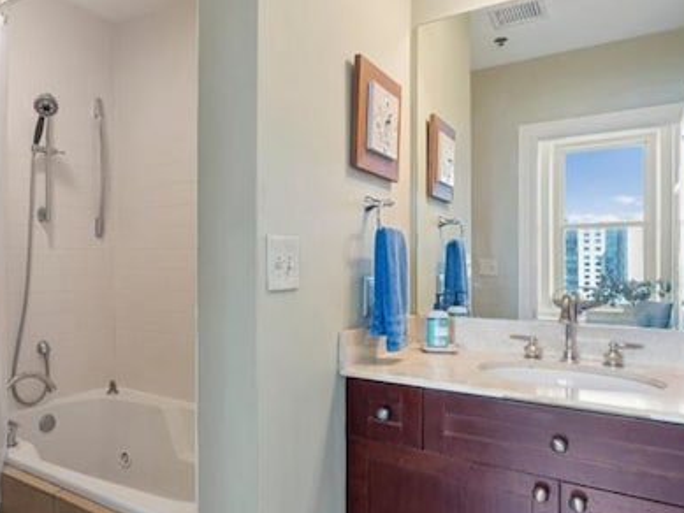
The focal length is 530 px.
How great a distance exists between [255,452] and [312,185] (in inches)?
26.3

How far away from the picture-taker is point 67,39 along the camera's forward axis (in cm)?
244

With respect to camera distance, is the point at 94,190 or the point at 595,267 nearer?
the point at 595,267

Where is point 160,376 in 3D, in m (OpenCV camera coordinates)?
(-0.91, 0.60, 2.52)

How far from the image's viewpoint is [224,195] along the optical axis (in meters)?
1.21

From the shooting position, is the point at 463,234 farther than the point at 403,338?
Yes

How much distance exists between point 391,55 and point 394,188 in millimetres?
457

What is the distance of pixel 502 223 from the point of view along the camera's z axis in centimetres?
198

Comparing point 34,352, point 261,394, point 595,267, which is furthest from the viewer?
point 34,352

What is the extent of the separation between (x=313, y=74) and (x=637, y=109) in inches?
40.7

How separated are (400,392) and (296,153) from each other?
0.70m

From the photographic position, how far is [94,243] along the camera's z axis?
101 inches

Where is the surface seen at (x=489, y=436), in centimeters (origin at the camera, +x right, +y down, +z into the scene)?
(35, 44, 136)

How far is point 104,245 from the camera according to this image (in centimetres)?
263

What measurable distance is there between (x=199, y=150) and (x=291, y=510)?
905 millimetres

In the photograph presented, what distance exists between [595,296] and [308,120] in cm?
108

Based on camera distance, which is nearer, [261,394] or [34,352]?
[261,394]

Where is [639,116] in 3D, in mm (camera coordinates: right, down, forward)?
(879, -424, 1772)

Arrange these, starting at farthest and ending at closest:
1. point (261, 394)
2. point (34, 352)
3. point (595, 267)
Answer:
point (34, 352) > point (595, 267) > point (261, 394)

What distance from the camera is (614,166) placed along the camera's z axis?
1.80 meters

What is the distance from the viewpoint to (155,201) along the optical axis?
2.55 meters

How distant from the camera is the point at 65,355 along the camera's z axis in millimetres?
2412

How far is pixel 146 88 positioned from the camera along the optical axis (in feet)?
8.48
